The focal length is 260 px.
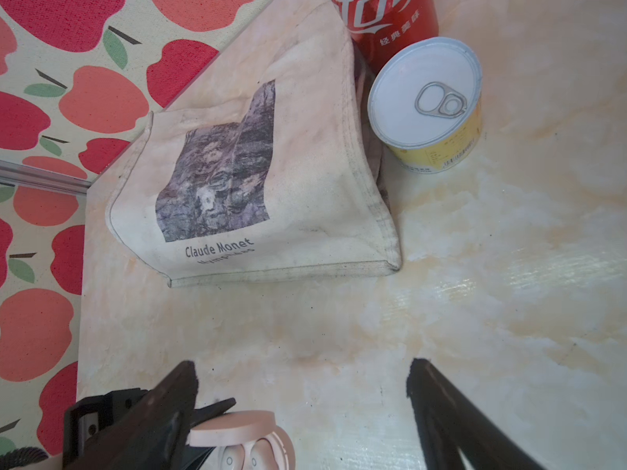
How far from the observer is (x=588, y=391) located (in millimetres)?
179

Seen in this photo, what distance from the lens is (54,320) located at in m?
0.626

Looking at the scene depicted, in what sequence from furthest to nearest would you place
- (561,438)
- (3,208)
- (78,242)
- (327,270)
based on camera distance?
(78,242) → (3,208) → (327,270) → (561,438)

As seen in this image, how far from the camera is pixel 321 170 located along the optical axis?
0.697 feet

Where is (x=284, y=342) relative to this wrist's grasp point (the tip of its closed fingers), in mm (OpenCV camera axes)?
(-29, 66, 204)

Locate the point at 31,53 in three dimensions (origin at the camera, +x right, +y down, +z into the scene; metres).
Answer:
(-0.486, -0.291, 0.418)

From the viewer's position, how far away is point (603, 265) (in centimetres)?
18.1

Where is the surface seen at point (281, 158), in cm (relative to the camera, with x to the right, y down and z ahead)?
(-2.9, -6.5, 23.5)

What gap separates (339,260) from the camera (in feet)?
0.905

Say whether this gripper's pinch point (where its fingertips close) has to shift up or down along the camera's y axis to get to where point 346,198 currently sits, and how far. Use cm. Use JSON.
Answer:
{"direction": "up", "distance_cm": 7.7}

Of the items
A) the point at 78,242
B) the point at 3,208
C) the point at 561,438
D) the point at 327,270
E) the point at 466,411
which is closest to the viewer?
the point at 466,411

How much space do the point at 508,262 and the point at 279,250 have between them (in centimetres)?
20.1

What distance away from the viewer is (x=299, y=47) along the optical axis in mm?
281

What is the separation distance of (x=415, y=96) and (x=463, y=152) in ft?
0.203

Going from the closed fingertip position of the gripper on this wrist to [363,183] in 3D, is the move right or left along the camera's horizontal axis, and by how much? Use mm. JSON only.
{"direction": "right", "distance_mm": 43}

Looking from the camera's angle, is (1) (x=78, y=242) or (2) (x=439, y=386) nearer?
(2) (x=439, y=386)

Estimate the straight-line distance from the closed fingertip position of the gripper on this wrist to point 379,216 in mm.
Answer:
161

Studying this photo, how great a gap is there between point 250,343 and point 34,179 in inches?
30.26

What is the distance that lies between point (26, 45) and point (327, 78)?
542 mm

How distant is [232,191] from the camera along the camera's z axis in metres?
0.260

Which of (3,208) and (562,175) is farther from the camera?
(3,208)

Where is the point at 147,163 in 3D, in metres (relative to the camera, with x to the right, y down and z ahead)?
(-0.231, -0.093, 0.351)

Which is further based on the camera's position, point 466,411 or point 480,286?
point 480,286

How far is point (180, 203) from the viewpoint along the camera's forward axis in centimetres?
29.7

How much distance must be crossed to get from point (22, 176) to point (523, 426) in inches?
40.16

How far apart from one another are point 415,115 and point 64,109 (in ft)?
2.315

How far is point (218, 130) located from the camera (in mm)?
314
